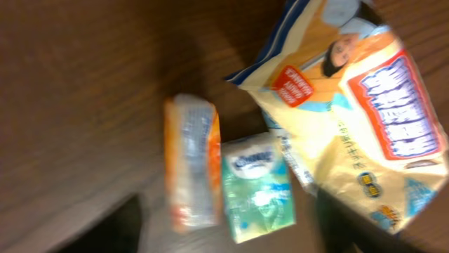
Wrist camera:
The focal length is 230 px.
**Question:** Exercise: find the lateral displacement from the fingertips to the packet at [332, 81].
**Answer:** Right by 2.5 in

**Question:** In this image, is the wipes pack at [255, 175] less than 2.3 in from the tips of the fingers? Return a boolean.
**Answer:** False

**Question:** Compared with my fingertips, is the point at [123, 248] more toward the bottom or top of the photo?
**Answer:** Bottom

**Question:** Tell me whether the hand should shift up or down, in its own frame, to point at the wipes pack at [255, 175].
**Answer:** Down

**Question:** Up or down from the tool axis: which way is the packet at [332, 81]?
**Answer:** Up

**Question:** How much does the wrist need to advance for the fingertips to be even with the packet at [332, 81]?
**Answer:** 2.3 in

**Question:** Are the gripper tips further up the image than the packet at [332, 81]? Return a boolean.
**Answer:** False

